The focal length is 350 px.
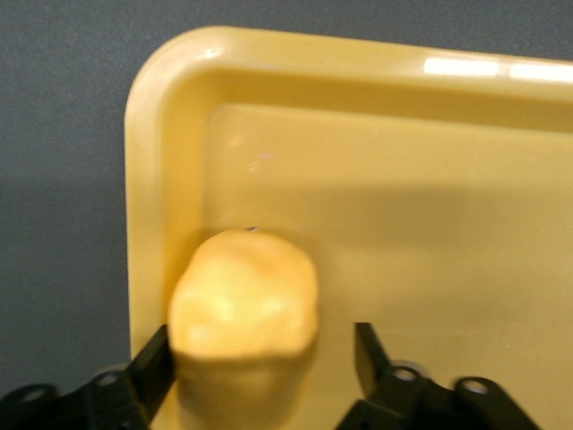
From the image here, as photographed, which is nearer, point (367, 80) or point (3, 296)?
point (367, 80)

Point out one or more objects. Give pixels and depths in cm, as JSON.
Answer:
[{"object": "tray", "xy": [403, 225], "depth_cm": 16.3}, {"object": "yellow-tan potato", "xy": [243, 313], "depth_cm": 11.4}]

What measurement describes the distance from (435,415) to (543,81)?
0.13 metres

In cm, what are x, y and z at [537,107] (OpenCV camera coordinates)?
(10.2, -4.6, 14.1)

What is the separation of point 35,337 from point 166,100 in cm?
13.8

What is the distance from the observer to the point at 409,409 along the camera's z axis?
0.09m

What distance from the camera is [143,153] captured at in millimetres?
131

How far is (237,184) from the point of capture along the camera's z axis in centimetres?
15.5

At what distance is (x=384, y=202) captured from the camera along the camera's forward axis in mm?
160

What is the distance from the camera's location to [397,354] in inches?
7.01

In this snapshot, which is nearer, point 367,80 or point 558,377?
point 367,80

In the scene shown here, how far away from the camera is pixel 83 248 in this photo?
0.537ft

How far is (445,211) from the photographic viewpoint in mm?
163

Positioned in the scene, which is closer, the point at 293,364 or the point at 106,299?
the point at 293,364

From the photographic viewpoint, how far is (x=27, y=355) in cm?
17.4

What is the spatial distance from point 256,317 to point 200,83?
9.0cm

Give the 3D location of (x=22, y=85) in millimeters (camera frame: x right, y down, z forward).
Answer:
(-114, -57, 147)

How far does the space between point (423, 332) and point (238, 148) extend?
0.13 m
